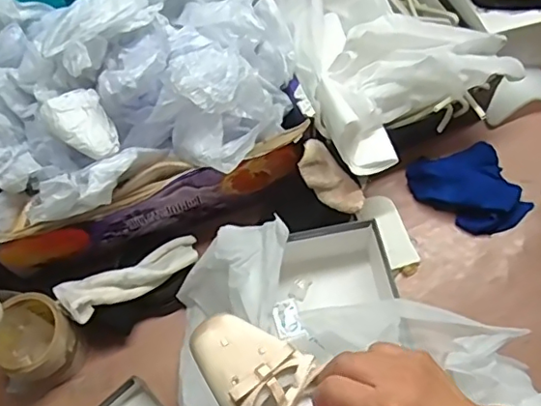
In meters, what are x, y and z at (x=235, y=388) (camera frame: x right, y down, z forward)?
(-0.026, 0.135, 0.409)

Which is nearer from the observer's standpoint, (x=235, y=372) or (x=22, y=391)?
(x=235, y=372)

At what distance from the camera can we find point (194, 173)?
62.2 centimetres

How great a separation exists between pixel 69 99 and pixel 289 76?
0.244m

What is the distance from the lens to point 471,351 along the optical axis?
1.610 feet

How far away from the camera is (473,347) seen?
1.622ft

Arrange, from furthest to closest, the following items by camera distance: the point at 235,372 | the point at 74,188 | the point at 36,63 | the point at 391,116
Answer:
the point at 391,116
the point at 36,63
the point at 74,188
the point at 235,372

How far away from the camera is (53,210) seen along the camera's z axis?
55.3 centimetres

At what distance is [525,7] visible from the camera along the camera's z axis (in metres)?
0.736

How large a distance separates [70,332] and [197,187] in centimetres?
21.5

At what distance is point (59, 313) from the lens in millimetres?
617

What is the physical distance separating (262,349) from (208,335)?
4.3 cm

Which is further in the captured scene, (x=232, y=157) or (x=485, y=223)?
(x=485, y=223)

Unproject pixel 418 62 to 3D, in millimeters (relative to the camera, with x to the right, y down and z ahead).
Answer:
(167, -158, 627)

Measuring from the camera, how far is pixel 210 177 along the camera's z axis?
2.094 feet

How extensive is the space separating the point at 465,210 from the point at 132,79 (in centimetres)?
43.8

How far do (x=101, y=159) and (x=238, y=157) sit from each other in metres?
0.141

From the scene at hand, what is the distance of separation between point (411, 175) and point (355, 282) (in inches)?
6.62

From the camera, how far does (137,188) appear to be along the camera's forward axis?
606mm

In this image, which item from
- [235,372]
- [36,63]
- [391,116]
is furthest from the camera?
[391,116]

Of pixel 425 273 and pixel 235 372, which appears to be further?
pixel 425 273

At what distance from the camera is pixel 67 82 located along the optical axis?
593 mm

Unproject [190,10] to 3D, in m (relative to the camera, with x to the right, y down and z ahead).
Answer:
(-0.095, -0.230, 0.665)
